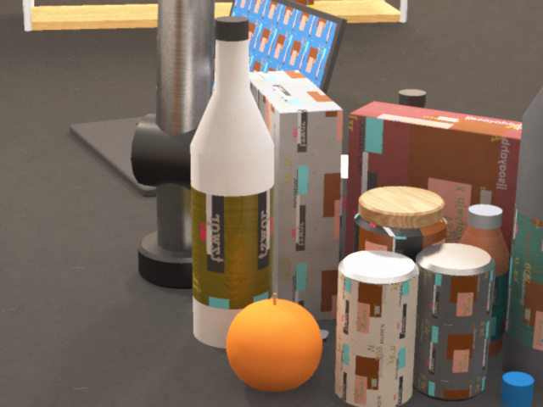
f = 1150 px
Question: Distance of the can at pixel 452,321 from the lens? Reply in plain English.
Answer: I'd say 95.1 centimetres.

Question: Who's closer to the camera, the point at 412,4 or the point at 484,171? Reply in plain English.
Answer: The point at 484,171, by the look of it.

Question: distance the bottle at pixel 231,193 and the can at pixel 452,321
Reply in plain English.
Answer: approx 22.5 centimetres

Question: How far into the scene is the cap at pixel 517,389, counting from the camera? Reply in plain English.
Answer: Somewhere near 96.3 centimetres.

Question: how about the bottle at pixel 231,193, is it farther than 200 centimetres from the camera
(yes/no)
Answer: no

